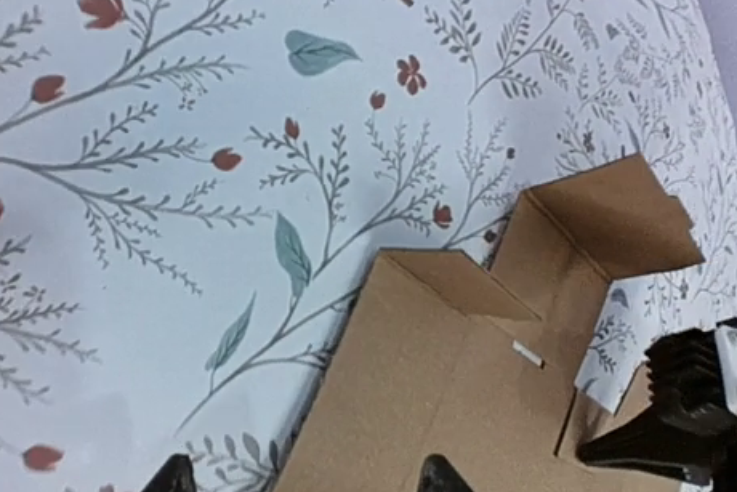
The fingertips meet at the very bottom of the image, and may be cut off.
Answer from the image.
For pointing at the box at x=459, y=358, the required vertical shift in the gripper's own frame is down.
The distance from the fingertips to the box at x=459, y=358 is 14.5 centimeters.
